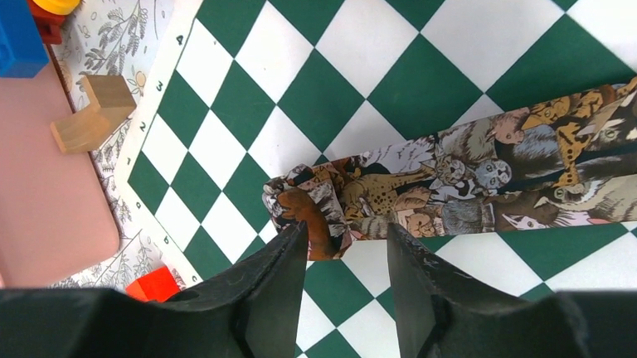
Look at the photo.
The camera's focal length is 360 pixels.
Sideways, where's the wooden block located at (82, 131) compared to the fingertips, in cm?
left by 20.2 centimetres

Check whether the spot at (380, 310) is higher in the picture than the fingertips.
nope

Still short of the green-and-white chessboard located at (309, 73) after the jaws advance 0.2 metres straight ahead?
nope

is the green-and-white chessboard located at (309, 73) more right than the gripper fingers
nope

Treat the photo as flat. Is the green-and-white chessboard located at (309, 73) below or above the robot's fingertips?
above

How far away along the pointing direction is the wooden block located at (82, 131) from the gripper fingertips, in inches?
4.8 inches

